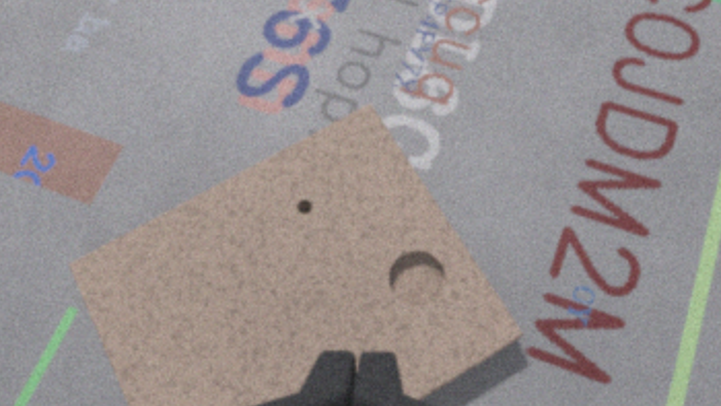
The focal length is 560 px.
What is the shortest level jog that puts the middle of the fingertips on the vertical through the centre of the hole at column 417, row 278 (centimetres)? 3.7
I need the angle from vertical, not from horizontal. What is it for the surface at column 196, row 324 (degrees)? 90
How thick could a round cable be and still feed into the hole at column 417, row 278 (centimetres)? 1.7
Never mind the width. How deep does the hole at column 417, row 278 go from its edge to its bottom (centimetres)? 0.4
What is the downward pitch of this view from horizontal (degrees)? 68
